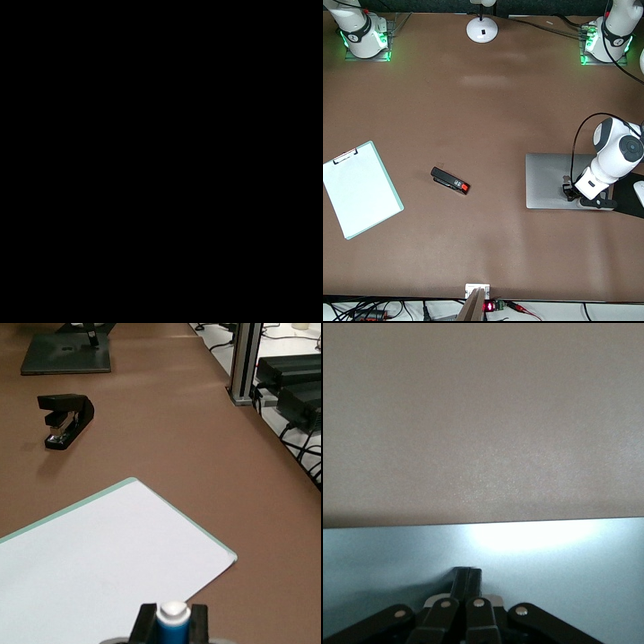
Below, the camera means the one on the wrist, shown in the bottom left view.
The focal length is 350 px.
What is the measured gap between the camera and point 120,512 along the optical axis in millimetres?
492

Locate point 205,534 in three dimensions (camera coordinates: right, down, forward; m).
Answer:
(0.061, 0.067, 0.456)

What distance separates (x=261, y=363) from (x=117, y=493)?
55.0 centimetres

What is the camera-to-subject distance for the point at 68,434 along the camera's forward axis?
63.3 cm

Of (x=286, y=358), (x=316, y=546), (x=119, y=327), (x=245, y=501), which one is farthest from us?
(x=119, y=327)

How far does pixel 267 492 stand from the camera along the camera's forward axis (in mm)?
525

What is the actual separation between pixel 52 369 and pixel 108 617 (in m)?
0.70

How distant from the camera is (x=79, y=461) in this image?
59.3cm

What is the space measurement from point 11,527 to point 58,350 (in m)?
0.68

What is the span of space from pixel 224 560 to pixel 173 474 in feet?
0.62

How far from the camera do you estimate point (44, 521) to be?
0.48m

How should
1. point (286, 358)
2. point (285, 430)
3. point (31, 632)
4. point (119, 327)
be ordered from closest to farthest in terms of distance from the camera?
point (31, 632), point (285, 430), point (286, 358), point (119, 327)

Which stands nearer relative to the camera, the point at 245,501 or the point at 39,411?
the point at 245,501

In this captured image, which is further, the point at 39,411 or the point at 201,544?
the point at 39,411

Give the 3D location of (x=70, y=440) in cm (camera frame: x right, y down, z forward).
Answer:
(-15.7, -7.4, 63.5)

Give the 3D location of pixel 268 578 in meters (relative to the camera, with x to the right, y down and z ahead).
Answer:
(0.129, 0.113, 0.399)

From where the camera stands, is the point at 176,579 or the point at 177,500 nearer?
the point at 176,579

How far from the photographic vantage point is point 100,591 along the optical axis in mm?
389

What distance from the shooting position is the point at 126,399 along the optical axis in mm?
781

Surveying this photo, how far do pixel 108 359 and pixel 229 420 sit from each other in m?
0.41

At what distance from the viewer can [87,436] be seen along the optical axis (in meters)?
0.66

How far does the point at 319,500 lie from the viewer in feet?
1.68

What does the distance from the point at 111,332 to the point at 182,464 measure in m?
0.79
